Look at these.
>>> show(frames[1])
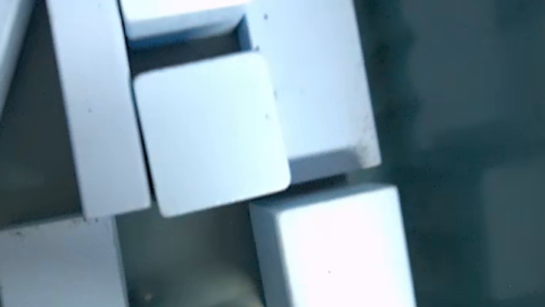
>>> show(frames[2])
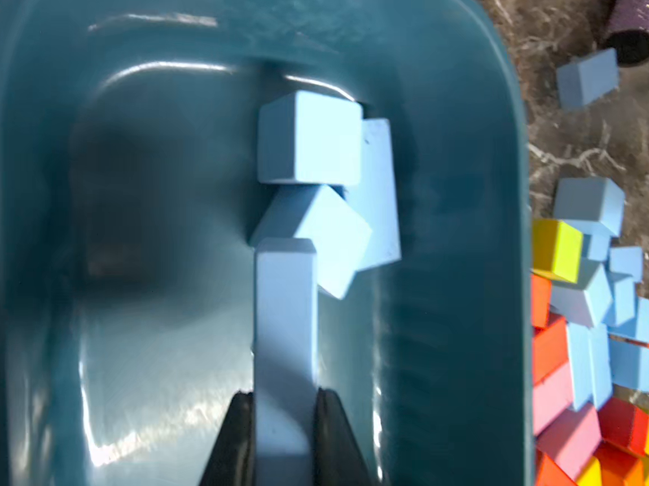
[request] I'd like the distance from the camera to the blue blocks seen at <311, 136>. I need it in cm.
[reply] 13.4cm
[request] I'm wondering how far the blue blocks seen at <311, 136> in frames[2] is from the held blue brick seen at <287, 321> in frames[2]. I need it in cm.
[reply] 6.7cm
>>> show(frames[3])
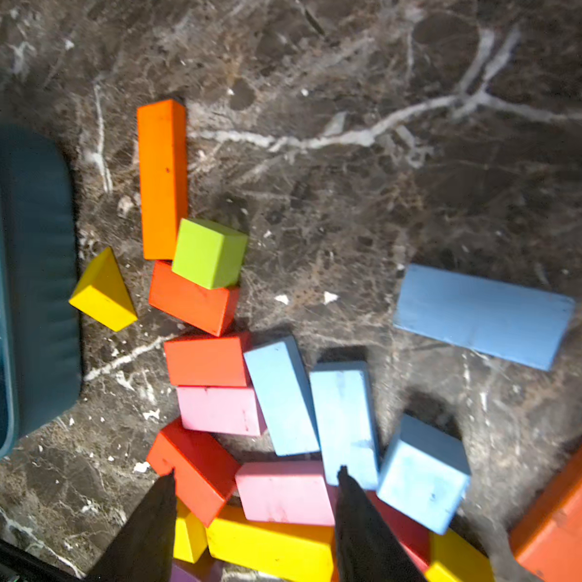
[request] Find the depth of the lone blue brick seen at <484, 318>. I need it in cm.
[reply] 13.8cm
